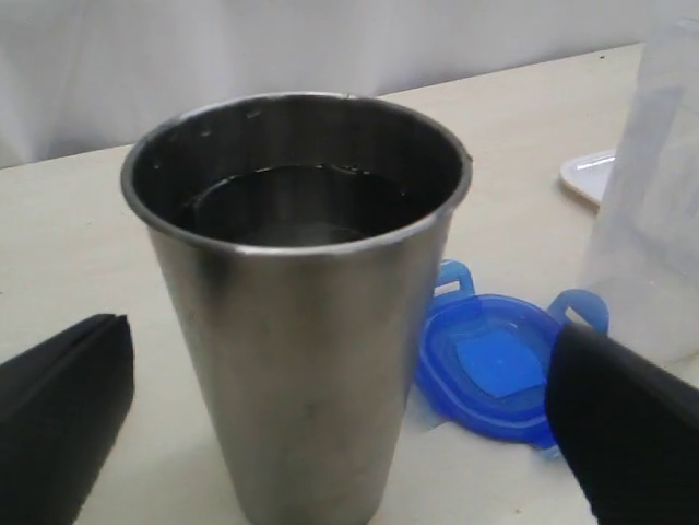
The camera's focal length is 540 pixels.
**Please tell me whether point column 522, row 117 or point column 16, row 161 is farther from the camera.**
point column 522, row 117

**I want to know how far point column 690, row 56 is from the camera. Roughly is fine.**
197 mm

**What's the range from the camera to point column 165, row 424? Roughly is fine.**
242 mm

